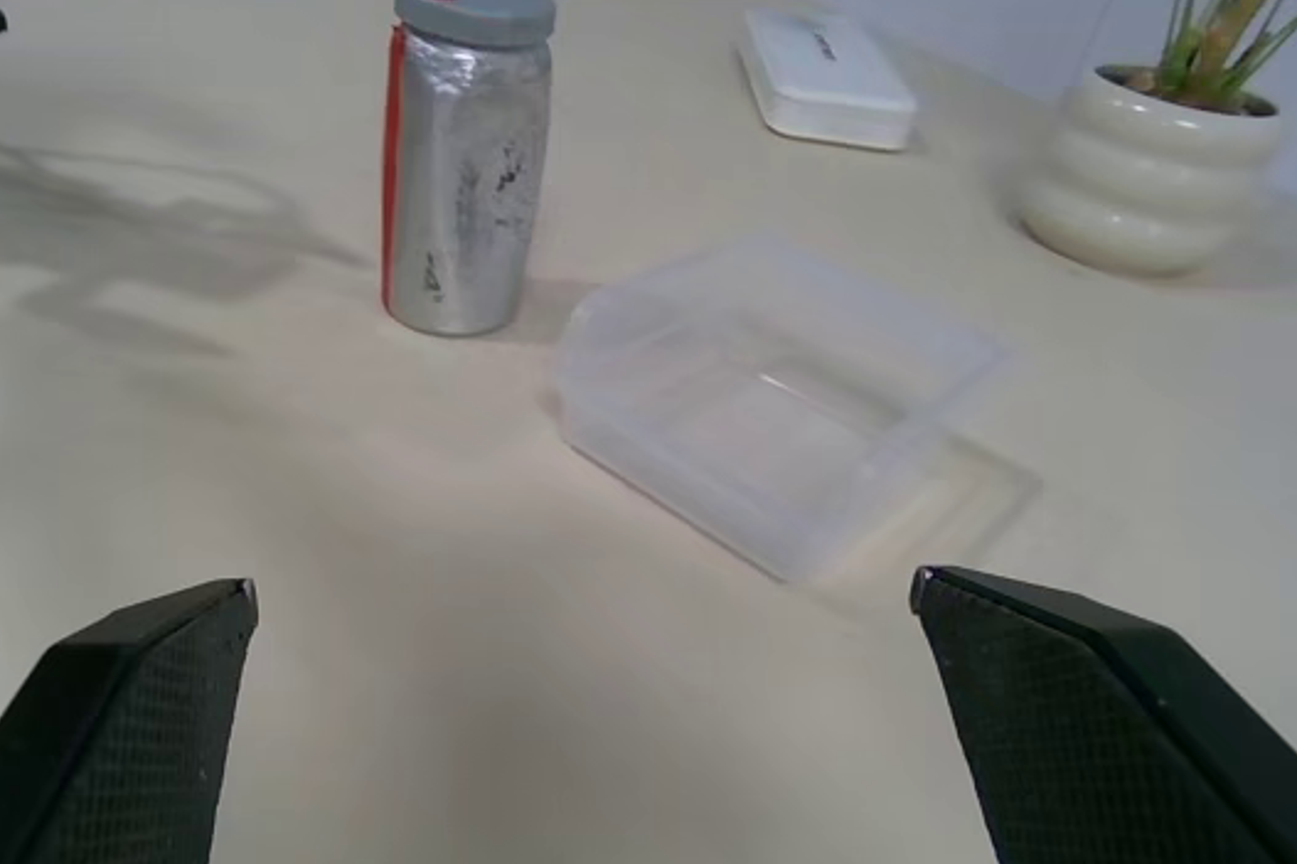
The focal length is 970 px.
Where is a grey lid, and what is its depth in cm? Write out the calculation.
Pixel: (458, 3)
Edge pixels: (397, 8), (554, 8)
Span in the image = 554 - 397 = 157 px
Actual span ~ 4.8 cm
Depth = focal length * actual span / span in the image = 970 * 4.8 / 157 = 29.7 cm
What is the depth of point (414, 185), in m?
0.315
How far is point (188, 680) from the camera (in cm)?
8.2
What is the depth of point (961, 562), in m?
0.282
